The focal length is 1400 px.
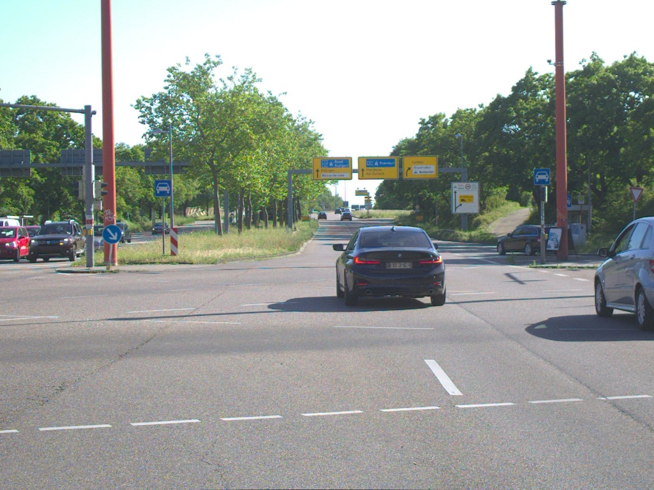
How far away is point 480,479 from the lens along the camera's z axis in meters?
8.57

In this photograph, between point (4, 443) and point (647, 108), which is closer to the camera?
point (4, 443)

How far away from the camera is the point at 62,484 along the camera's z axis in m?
8.44

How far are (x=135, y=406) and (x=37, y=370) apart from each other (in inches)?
120

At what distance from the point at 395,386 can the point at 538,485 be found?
16.3 feet

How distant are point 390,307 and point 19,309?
657 centimetres

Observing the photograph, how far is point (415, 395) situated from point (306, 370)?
7.01 ft

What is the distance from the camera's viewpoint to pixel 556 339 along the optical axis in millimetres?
18169

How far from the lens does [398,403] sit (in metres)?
12.1

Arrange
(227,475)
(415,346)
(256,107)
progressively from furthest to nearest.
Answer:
1. (256,107)
2. (415,346)
3. (227,475)

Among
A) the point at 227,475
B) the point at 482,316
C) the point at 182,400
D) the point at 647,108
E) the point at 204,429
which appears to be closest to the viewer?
the point at 227,475

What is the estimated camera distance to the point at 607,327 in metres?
20.3

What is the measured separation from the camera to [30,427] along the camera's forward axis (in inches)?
422

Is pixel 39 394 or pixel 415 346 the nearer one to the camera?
pixel 39 394

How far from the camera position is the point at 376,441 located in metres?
10.1

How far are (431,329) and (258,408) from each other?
835 cm

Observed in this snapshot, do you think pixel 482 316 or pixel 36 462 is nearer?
pixel 36 462

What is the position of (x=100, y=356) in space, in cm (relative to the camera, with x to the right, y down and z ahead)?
(-258, 126, 1596)

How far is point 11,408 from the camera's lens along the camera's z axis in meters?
11.7

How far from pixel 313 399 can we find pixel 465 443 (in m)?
2.58

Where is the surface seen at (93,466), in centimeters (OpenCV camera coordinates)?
(-150, 142, 902)

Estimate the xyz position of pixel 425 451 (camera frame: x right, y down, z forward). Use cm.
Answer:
(68, 141, 964)

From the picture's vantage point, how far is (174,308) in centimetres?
2434
